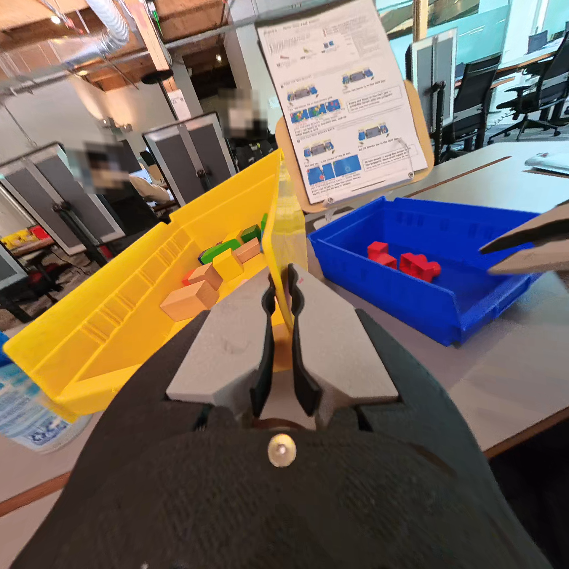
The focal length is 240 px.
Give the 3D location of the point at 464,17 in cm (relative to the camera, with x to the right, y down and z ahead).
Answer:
(348.2, -517.5, 462.4)

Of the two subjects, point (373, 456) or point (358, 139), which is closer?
point (373, 456)

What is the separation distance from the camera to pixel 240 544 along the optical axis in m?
0.039

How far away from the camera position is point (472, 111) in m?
2.617

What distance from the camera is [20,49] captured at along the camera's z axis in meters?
3.489

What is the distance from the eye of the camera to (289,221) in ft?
0.609

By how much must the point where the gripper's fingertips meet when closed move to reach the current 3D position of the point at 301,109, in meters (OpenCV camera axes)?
(0.039, -0.389, 0.396)

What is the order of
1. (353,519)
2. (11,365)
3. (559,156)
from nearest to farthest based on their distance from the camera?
(353,519) < (11,365) < (559,156)

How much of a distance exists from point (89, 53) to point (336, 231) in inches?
223.62

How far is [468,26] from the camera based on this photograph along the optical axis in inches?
183.77

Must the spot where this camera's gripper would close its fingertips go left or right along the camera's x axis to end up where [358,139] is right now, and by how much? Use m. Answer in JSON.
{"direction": "right", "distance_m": 0.172}

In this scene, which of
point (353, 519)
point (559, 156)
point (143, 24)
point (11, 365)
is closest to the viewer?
point (353, 519)

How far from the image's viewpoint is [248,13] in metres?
4.998

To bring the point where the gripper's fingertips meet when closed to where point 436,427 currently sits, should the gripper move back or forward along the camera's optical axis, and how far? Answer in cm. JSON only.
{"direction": "back", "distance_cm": 9.5}

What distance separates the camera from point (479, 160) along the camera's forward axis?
32.78 inches

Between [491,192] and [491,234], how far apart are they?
35.9cm

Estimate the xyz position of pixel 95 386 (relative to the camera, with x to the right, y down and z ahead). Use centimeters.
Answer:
(-13.0, 7.0, 16.4)

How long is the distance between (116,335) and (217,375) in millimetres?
218

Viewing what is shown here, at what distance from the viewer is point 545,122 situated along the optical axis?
9.863 ft

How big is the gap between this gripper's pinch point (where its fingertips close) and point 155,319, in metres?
0.204

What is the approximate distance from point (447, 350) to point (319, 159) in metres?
0.467

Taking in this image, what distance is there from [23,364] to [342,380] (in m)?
0.224

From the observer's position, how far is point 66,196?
0.786 metres

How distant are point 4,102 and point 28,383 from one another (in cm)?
735.2

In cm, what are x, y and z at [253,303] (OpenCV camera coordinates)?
(-1.3, 0.8, 9.8)

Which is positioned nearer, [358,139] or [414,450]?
[414,450]

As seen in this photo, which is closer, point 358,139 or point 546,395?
point 546,395
